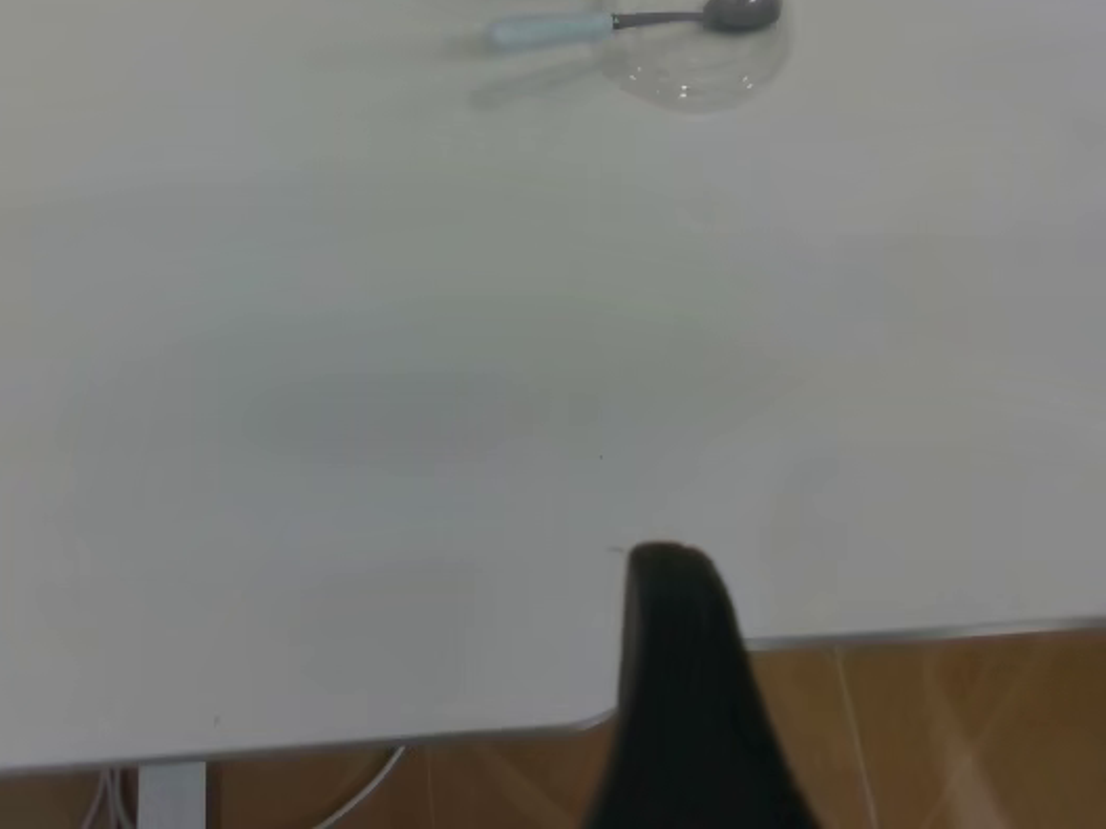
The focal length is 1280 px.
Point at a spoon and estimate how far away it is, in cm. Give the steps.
Location: (750, 5)
Opposite edges: (492, 45), (781, 1)
Span in pixels = √((781 − 492)² + (45 − 1)²) = 292 px
Physical span ≈ 13.3 cm
Distance from the camera = focal length × physical span / span in pixels = 1280 × 13.3 / 292 = 58.3 cm
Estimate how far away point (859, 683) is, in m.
1.227
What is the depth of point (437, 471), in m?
0.491
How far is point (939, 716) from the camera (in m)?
1.215
